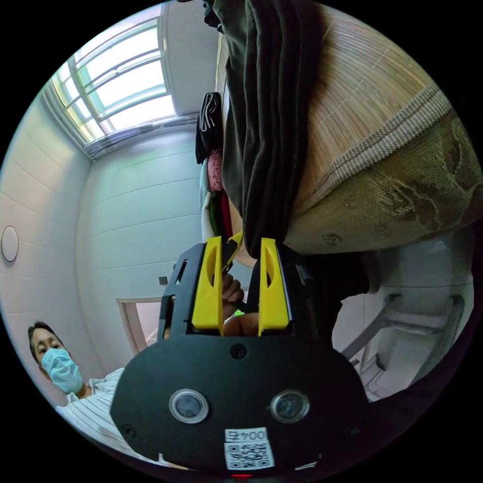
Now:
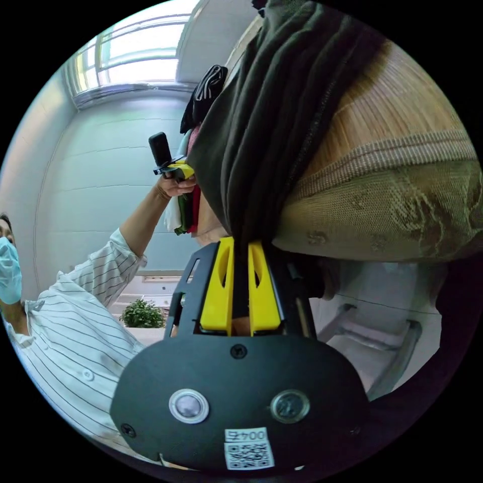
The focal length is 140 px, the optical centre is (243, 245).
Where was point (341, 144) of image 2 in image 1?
[322, 162]
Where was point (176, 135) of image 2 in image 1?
[195, 165]
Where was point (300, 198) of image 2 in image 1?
[306, 211]
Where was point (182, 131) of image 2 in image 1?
[199, 162]
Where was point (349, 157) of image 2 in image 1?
[328, 173]
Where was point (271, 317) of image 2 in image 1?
moved
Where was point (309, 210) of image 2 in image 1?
[316, 218]
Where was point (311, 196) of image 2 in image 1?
[314, 208]
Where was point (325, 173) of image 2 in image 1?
[317, 188]
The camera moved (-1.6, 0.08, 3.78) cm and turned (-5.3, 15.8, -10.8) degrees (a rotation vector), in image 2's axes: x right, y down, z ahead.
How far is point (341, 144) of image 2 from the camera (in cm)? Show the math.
Match in image 1: (322, 162)
Lens distortion: too large to triangulate
Depth by eye: about 6.4 cm
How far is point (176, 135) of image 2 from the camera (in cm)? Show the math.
Match in image 1: (195, 165)
Lens distortion: too large to triangulate
Depth by eye: about 158.8 cm
